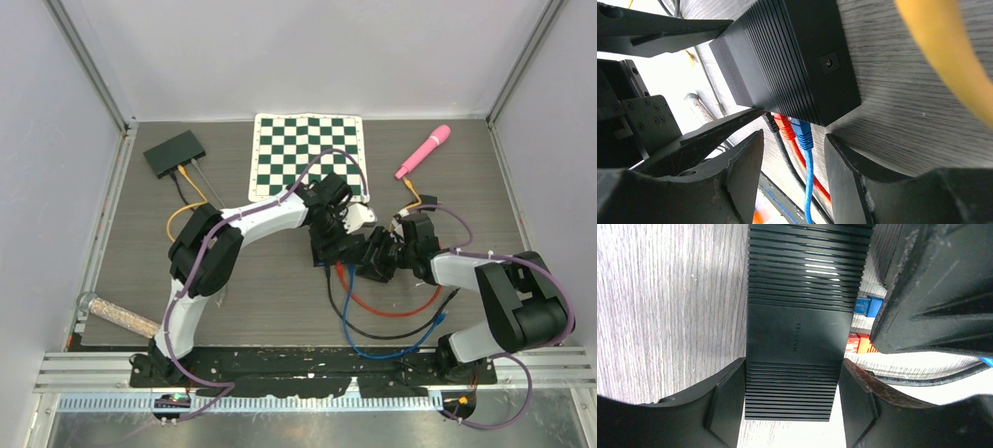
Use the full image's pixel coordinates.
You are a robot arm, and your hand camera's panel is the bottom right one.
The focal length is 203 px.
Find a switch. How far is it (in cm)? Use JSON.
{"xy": [795, 331], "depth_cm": 12.3}
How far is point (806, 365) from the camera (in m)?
0.13
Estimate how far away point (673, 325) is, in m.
0.14
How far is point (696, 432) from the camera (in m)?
0.07
